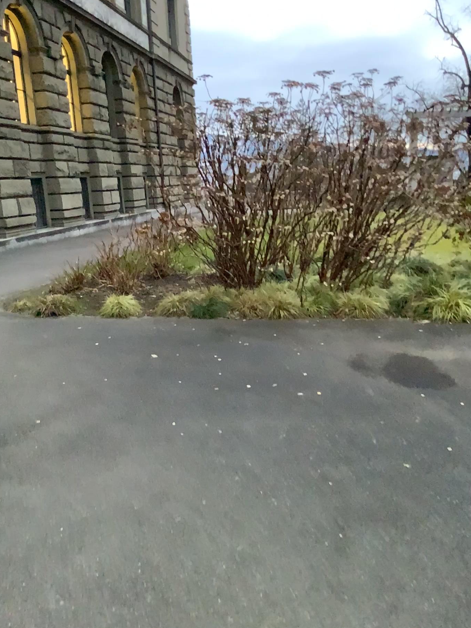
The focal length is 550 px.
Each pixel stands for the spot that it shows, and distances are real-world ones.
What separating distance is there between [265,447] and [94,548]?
1204mm

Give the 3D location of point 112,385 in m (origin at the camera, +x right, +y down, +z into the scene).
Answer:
(-0.95, 0.55, 4.26)

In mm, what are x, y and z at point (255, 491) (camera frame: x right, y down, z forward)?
(101, 908, 2810)

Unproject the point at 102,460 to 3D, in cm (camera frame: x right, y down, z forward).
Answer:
(-76, 83, 314)

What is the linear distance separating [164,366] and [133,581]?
2.55m

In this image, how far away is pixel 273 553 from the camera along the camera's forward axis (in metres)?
2.35

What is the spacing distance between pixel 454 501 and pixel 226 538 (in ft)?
3.82

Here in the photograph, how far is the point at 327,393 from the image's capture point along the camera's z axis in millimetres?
4082

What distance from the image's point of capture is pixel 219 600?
209 cm

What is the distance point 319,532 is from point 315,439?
2.99 ft

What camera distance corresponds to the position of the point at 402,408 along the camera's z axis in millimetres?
3792

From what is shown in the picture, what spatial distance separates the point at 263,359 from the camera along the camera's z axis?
190 inches

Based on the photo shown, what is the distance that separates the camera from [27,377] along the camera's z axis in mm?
4447

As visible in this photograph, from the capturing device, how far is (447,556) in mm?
2327

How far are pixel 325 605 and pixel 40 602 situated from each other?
1075mm

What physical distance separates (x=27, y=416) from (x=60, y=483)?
984 mm

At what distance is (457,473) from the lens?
9.81 ft

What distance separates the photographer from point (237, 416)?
371cm
